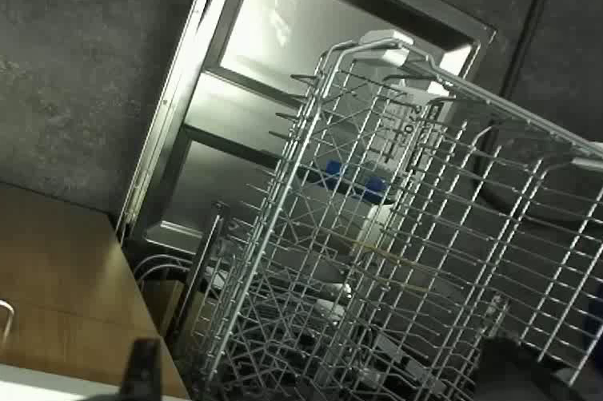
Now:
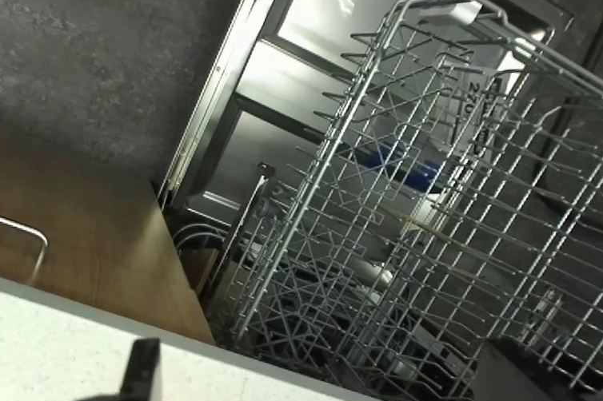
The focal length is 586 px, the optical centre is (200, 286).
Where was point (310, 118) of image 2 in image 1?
[261, 142]
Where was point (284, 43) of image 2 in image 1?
[227, 73]
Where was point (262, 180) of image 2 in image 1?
[218, 218]
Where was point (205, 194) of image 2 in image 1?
[162, 224]
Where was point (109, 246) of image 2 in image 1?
[73, 299]
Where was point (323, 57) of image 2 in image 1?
[267, 84]
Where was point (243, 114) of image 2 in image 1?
[193, 143]
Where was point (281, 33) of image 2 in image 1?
[224, 63]
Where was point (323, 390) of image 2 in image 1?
out of view
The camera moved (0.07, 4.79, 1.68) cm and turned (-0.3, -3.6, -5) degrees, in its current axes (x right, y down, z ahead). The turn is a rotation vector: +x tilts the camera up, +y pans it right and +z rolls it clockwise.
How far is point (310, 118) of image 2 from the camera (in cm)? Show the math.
Match in image 1: (261, 142)
Lens distortion: small
Corrected for the turn = (261, 142) rotated by (0.3, 3.6, 5) degrees = (311, 145)
Parallax in y = 145 − 118 = 27 px
Pixels from centre = 145 − 286 = -141 px
Depth = (focal length × move down − pixels from centre × move ahead) ÷ parallax = (586 × 4.79 − (-141) × 1.68) ÷ 27 = (2806.94 − (-236.88)) ÷ 27 = 3043.82 ÷ 27 = 112.7 cm
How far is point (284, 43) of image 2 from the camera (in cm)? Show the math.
Match in image 1: (227, 73)
Lens distortion: small
Corrected for the turn = (227, 73) rotated by (0.3, 3.6, 5) degrees = (283, 73)
Parallax in y = 73 − 43 = 30 px
Pixels from centre = 73 − 286 = -213 px
Depth = (focal length × move down − pixels from centre × move ahead) ÷ parallax = (586 × 4.79 − (-213) × 1.68) ÷ 30 = (2806.94 − (-357.84)) ÷ 30 = 3164.78 ÷ 30 = 105.5 cm
